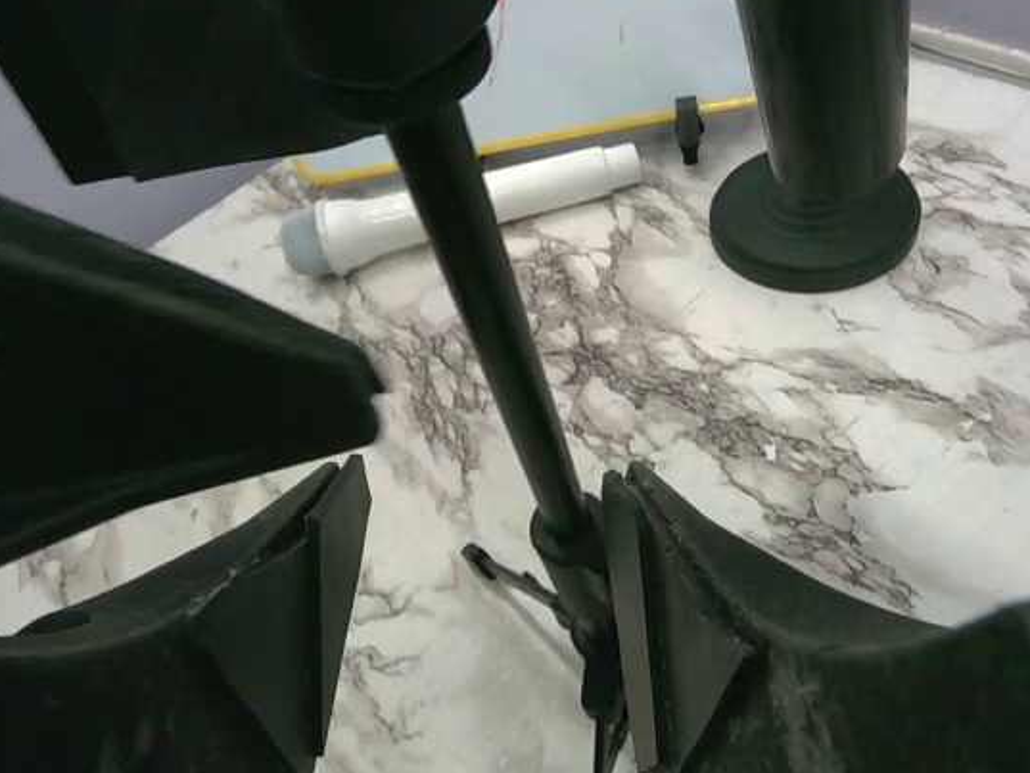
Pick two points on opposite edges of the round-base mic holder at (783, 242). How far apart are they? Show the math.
Physical span ≈ 10.9 cm
Opposite edges: (709, 214), (915, 238)
Span in pixels = √((915 - 709)² + (238 - 214)²) = 207 px
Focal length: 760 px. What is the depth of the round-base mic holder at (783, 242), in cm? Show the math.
Depth = focal length · physical span / span in pixels = 760 · 10.9 / 207 = 40.0 cm
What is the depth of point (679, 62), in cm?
46.0
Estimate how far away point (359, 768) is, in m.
0.308
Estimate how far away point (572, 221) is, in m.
0.481
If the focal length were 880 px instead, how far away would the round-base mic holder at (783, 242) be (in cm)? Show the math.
Depth = focal length · physical span / span in pixels = 880 · 10.9 / 207 = 46.3 cm
